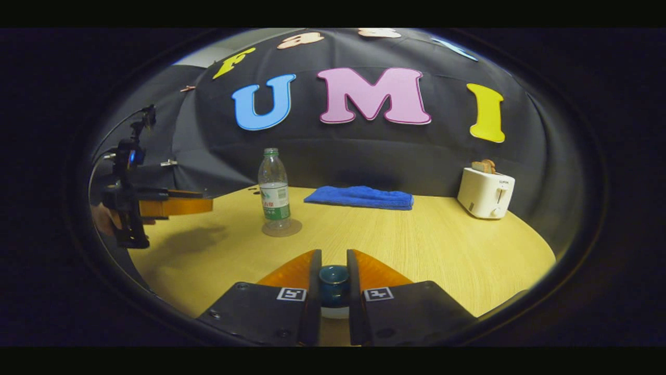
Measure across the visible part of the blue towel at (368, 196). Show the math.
Actual size ≈ 36.9 cm
Opposite edges: (313, 192), (413, 200)
Size in pixels = √((413 - 313)² + (200 - 192)²) = 100 px
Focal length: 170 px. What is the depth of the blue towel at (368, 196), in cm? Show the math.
Distance = focal length × actual size / size in pixels = 170 × 36.9 / 100 = 62.7 cm
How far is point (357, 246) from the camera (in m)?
0.33
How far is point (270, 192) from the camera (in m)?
0.35
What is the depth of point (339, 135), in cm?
57.4
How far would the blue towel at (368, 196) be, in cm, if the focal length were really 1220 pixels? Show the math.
Distance = focal length × actual size / size in pixels = 1220 × 36.9 / 100 = 450.2 cm
